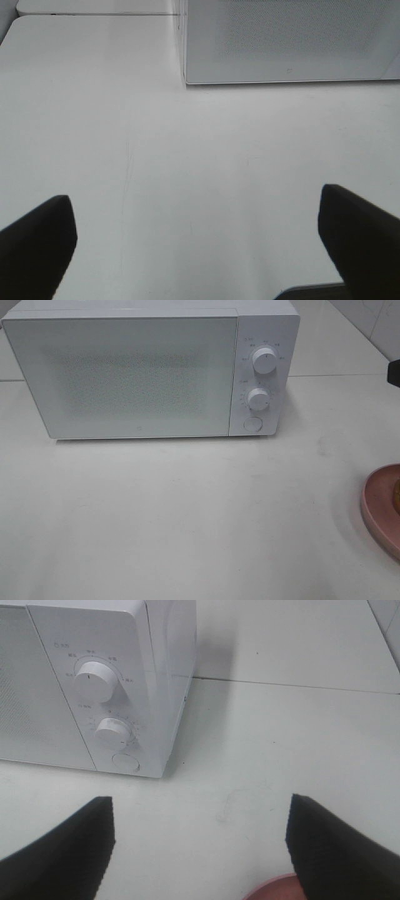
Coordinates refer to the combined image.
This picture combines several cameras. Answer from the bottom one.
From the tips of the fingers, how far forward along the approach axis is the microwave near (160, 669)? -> 25.0 cm.
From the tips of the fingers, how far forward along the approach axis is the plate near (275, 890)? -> 14.6 cm.
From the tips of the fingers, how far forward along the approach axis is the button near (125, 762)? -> 26.8 cm.
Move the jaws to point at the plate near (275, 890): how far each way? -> Right: 8.2 cm and down: 19.3 cm.
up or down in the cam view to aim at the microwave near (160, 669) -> Up.
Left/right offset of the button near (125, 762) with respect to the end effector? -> Left: 9.2 cm.
